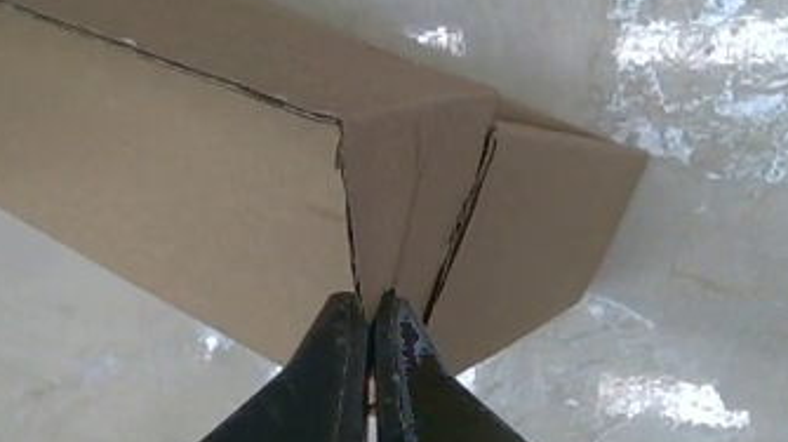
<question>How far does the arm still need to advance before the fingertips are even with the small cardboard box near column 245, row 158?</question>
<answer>It's 1.4 inches.</answer>
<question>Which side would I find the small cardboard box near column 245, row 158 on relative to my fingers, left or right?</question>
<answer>Left, I think.</answer>
